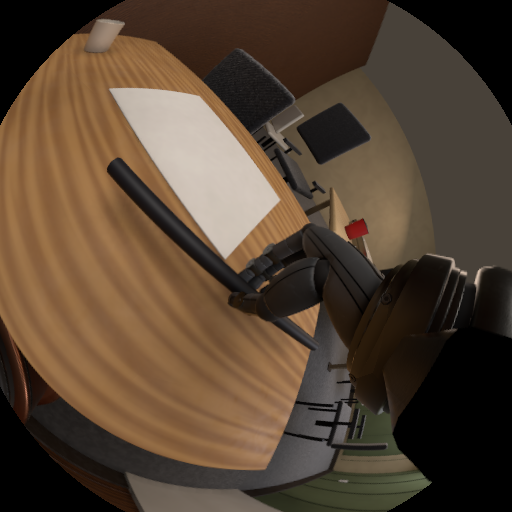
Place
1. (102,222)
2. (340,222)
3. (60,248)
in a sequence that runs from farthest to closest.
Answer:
1. (340,222)
2. (102,222)
3. (60,248)

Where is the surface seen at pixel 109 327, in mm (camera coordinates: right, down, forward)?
(-114, 56, 93)

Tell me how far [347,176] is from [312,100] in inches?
78.48

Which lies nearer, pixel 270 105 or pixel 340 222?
pixel 270 105

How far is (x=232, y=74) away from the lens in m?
0.441

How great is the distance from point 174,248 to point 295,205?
38.8cm

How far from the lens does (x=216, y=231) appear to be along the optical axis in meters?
0.211

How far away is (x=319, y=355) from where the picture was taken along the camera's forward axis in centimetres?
191.0

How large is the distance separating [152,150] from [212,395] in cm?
29.2

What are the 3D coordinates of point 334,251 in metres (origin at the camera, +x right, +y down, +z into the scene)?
(0.038, -0.002, 0.078)

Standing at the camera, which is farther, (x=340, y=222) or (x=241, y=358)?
(x=340, y=222)

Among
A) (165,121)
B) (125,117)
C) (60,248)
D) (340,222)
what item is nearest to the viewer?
(60,248)

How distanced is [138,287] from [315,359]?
2.269 metres

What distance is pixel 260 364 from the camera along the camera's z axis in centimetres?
19.4

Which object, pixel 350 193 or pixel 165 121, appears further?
pixel 350 193

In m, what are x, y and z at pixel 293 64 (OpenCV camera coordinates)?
(0.494, -2.522, 1.223)

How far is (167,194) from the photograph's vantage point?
0.173 metres

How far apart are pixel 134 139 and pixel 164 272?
7.09 inches

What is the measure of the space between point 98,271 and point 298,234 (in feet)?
0.532

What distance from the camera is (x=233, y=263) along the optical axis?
22.0cm

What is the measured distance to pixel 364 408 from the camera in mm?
1956

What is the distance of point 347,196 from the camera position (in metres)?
3.643

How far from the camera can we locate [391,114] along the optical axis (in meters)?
2.027
